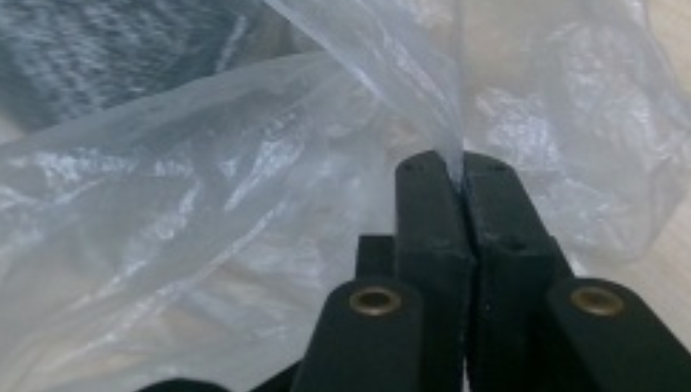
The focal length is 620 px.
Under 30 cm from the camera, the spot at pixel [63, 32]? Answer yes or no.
yes

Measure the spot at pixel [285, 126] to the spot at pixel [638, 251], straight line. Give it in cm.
approx. 10.2 cm

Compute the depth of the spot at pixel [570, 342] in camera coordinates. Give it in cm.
approx. 6.5 cm

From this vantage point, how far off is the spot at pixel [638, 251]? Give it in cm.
approx. 15.6 cm

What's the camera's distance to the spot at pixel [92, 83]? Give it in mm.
approx. 190 mm

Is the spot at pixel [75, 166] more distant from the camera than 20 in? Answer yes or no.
no

